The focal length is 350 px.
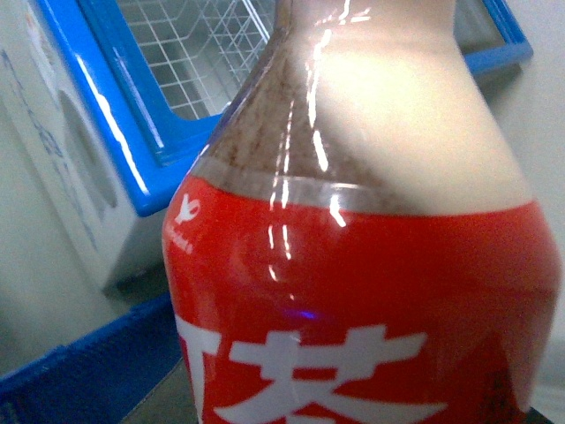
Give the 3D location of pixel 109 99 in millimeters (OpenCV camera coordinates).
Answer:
(-127, -86, 256)

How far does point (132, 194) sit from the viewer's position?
0.835ft

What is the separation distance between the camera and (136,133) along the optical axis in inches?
10.19

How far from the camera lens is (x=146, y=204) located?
0.835 feet

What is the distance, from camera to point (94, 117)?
257 millimetres

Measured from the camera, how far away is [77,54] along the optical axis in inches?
9.98

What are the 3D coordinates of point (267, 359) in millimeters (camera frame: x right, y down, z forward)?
(-4, 38, 93)

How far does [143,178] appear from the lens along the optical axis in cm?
25.2

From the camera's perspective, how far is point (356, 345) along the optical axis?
0.307 ft

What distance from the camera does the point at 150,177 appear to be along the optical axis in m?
0.254

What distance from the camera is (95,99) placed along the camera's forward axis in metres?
0.253
